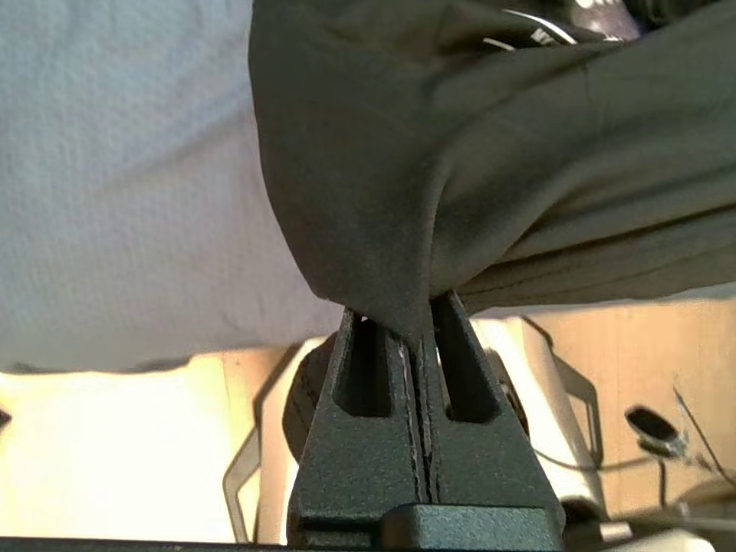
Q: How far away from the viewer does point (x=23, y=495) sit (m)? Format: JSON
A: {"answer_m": 0.832}
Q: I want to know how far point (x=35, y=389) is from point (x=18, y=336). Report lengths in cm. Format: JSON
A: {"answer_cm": 57.9}
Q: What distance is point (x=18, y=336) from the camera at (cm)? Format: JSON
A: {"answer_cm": 34.4}
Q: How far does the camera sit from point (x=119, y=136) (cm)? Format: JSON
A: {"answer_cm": 31.0}
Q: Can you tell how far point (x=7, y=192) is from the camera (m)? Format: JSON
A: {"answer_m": 0.307}
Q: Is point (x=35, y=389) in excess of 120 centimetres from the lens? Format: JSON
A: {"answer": false}
